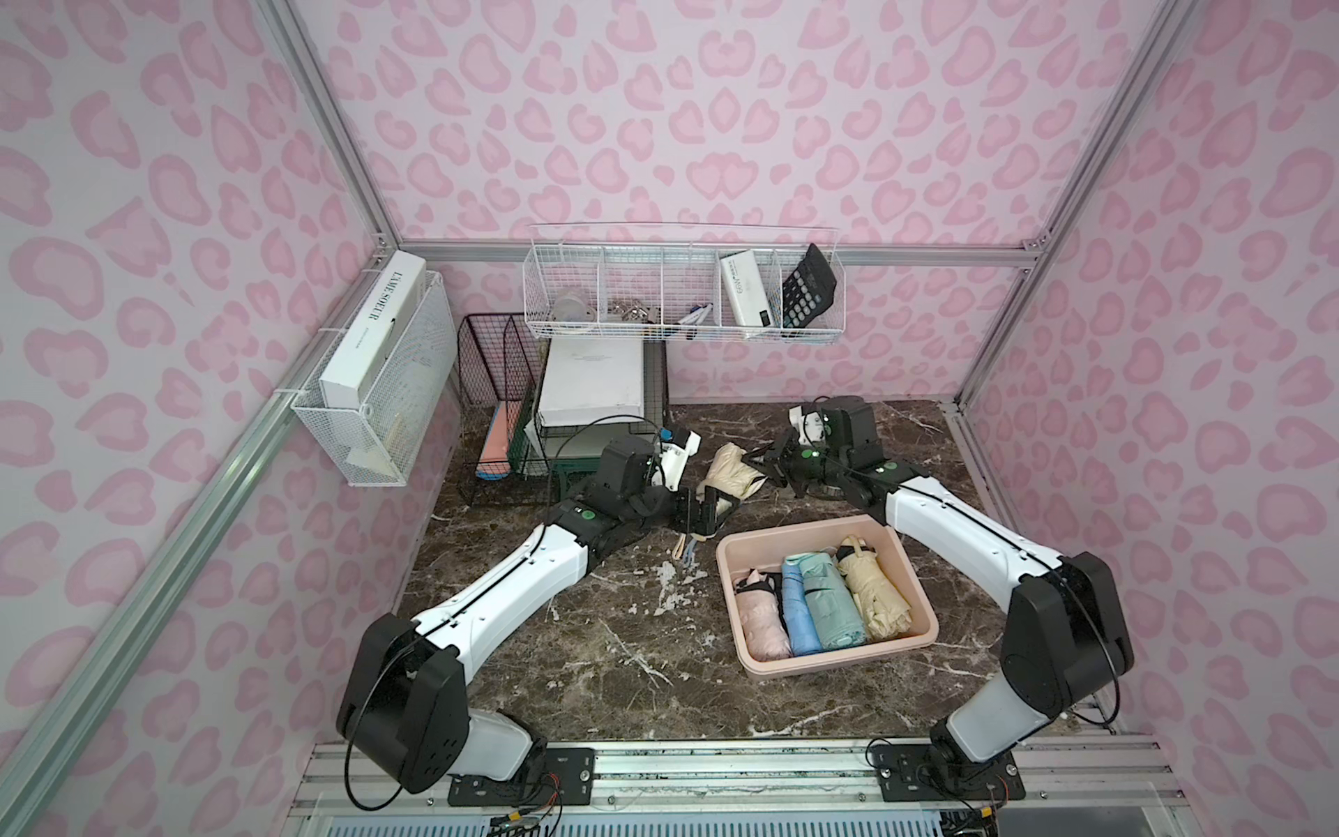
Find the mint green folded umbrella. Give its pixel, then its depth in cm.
(836, 621), 76.8 cm
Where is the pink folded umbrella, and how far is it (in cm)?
(766, 627), 81.6 cm
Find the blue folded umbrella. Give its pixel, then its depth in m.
(804, 639), 0.793 m
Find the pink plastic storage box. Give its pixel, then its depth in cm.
(813, 593), 82.3 cm
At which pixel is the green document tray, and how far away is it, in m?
(586, 448), 0.633 m
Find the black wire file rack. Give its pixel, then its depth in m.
(518, 440), 1.078 m
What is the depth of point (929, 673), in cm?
84.5
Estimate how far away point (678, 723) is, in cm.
79.8
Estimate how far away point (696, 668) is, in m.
0.85
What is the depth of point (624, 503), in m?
0.63
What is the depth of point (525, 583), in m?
0.51
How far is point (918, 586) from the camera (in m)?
0.79
